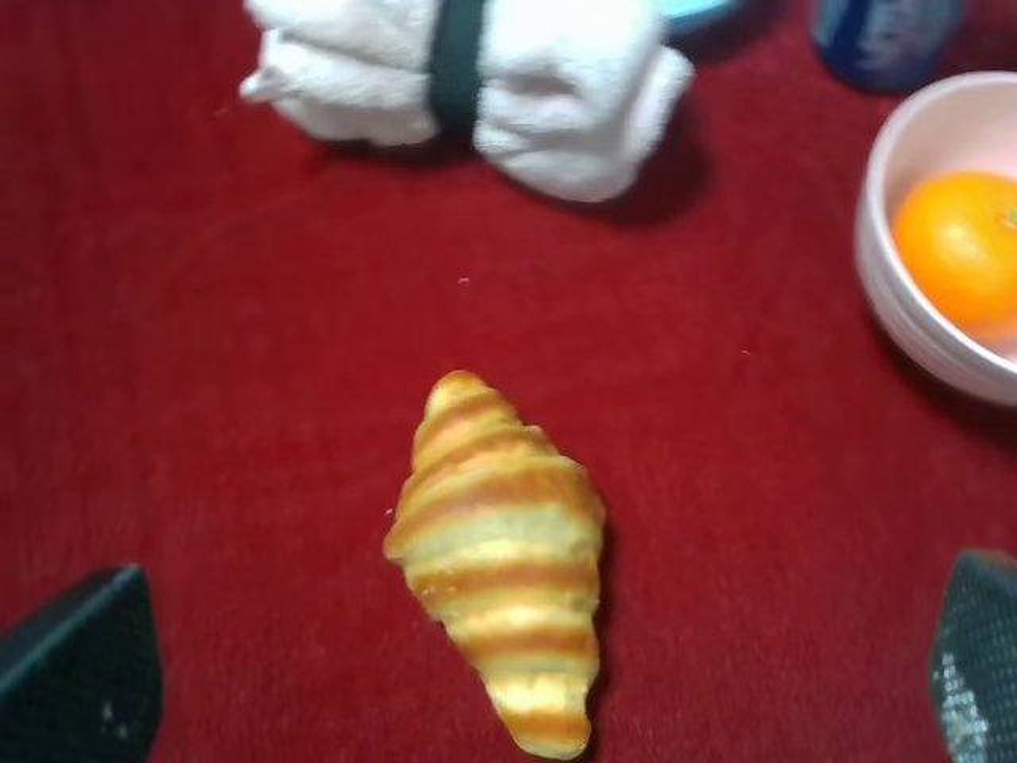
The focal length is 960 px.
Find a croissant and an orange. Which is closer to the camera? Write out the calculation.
Croissant: at (504, 553), depth ≈ 35.8 cm
Orange: at (958, 242), depth ≈ 41.7 cm
Compare the depths: 35.8 < 41.7
Closer to the camera: croissant
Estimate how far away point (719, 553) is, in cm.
41.3
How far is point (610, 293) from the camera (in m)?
0.46
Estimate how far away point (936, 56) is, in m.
0.50
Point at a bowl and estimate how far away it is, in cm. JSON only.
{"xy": [889, 286], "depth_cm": 40.4}
